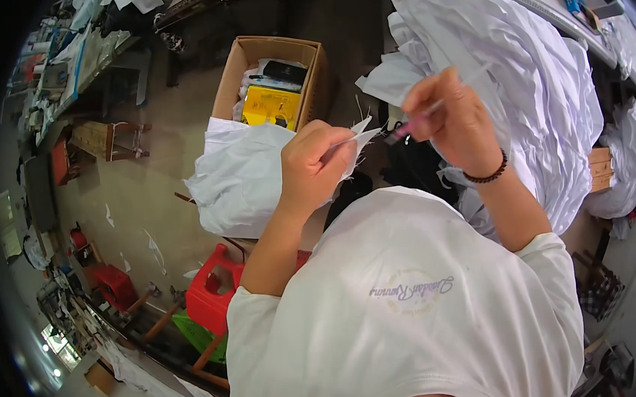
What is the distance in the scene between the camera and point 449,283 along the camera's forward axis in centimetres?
16.8

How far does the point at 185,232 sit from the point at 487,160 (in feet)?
7.05

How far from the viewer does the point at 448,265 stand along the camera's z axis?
18.2 centimetres

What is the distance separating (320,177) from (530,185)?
50.4cm

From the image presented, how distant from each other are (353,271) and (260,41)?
0.71m

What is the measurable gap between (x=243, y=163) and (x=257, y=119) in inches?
7.23

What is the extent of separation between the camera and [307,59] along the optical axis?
23.50 inches

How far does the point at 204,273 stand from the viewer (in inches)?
52.25

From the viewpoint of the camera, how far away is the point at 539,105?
0.25 meters

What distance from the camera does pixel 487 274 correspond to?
0.16 meters

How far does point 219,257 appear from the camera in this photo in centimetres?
138.6

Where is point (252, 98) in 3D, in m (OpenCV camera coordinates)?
(-0.216, -0.321, 0.673)

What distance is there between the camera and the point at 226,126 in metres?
0.67

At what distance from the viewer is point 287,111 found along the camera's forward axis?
0.67m

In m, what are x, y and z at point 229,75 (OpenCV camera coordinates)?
(-0.296, -0.395, 0.634)

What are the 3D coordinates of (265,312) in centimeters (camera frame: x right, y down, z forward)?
(-6.9, 14.2, 26.1)
